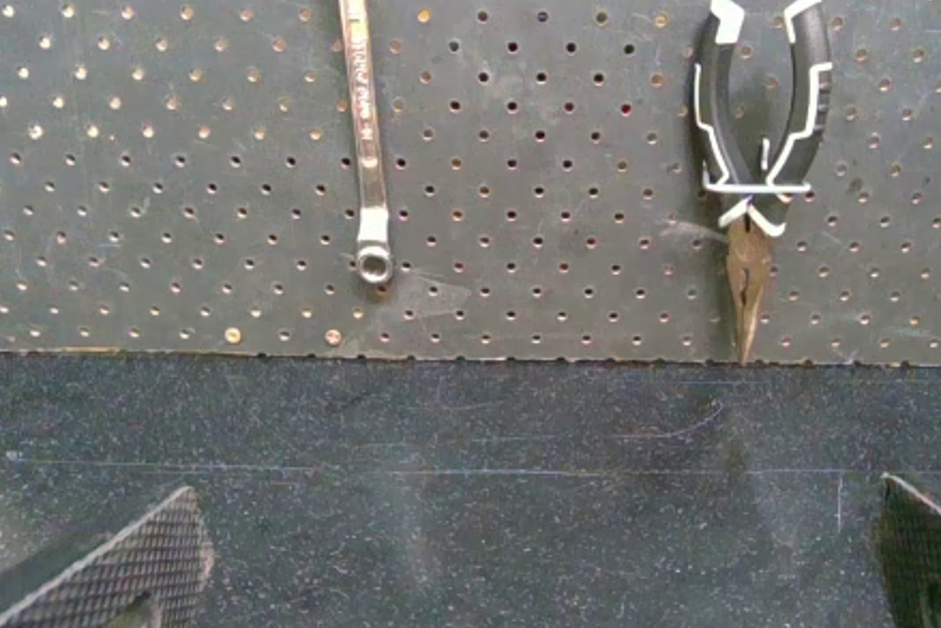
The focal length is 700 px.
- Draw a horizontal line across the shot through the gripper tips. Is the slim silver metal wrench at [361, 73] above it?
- Yes.
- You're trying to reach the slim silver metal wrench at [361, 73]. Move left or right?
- That's left.
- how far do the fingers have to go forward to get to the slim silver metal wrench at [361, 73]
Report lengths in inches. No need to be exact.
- I'd say 9in.
